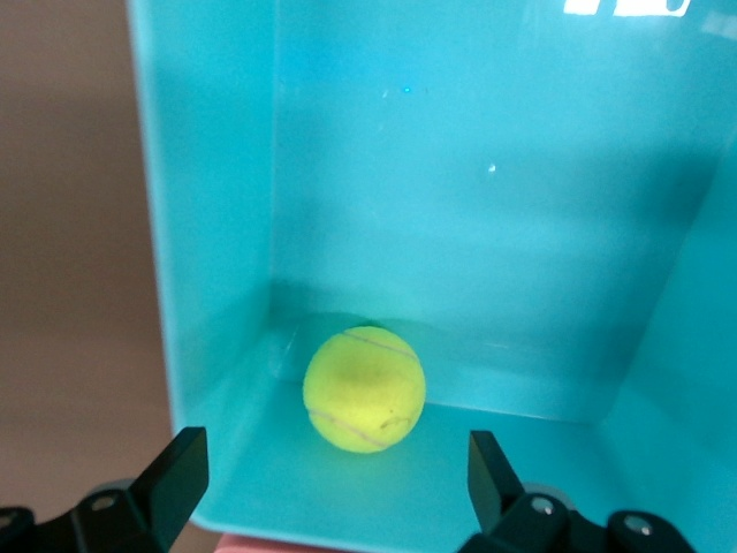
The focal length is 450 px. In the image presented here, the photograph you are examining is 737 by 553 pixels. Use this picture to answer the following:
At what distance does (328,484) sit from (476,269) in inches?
5.28

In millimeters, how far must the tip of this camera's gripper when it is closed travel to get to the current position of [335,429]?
52

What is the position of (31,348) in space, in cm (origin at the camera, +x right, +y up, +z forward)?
(-22.1, -4.6, 28.7)

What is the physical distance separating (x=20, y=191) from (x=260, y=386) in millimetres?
170

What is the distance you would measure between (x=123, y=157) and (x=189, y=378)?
4.92 inches

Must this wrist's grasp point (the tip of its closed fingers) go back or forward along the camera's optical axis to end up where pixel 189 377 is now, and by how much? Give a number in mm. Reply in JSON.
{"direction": "forward", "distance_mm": 19}

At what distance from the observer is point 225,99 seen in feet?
0.557

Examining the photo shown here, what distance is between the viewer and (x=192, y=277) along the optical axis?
17.2 cm

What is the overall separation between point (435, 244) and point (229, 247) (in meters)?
0.105

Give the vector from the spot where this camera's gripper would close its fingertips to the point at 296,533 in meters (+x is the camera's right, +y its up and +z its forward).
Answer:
(-0.023, -0.054, 0.033)

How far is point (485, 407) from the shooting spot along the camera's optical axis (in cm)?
27.7

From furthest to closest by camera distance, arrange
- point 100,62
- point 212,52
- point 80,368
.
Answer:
point 80,368 → point 100,62 → point 212,52

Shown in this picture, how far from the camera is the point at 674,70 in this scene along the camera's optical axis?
0.194 meters

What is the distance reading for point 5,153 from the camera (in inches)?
9.17

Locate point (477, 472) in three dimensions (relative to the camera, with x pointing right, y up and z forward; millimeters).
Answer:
(32, -59, 135)

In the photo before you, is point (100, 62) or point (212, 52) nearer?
point (212, 52)

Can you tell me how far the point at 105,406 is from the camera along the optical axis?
30.4cm

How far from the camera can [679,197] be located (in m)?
0.217

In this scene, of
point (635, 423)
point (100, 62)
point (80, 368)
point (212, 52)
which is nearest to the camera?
point (212, 52)

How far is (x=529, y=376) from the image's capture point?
0.266m

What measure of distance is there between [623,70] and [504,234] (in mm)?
89

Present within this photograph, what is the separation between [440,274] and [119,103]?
18.4 cm

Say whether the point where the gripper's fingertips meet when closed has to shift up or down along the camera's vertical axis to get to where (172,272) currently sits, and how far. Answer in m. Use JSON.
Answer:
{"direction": "up", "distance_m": 0.062}

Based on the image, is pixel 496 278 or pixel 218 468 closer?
pixel 218 468

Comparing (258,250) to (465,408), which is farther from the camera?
(465,408)

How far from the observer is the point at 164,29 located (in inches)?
5.09

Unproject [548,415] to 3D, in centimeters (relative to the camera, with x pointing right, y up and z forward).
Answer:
(11.0, -8.5, 27.5)
